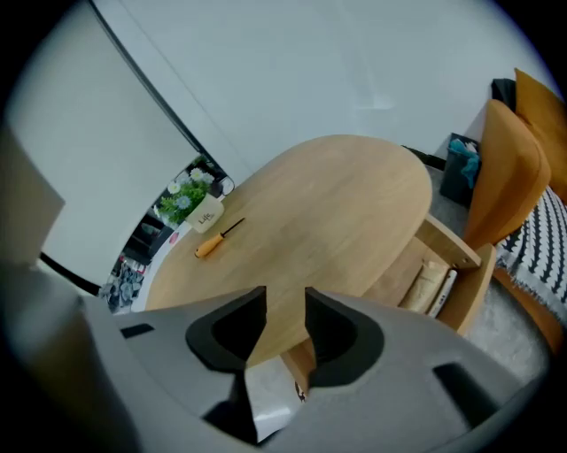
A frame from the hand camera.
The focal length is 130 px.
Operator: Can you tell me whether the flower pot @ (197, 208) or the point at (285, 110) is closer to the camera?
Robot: The flower pot @ (197, 208).
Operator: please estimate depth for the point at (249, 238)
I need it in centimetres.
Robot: Approximately 28.3 cm.
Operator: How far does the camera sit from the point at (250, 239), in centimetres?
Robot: Approximately 28.0 cm.
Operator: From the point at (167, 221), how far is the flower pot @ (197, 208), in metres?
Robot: ~0.093 m
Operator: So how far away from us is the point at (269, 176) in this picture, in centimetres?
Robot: Roughly 41.8 cm.
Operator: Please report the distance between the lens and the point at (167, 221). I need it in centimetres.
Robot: About 30.8 cm.
